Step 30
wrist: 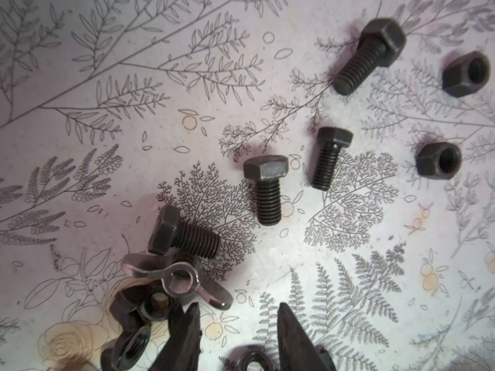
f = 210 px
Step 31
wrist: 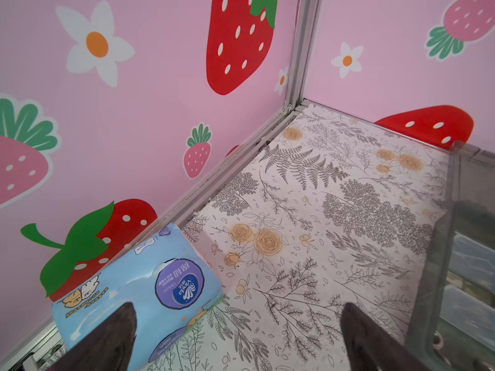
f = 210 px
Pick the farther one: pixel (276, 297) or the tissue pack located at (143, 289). pixel (276, 297)
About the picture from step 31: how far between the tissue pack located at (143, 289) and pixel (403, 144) 0.491m
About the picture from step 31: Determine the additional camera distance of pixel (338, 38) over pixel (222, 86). 0.095m
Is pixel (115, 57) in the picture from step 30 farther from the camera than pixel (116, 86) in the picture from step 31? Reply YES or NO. NO
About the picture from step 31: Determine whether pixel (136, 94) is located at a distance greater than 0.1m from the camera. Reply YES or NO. YES
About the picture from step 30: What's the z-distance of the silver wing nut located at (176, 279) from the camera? 0.104m
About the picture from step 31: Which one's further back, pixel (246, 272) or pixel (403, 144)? pixel (403, 144)
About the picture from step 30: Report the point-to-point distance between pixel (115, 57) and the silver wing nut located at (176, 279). 0.109m
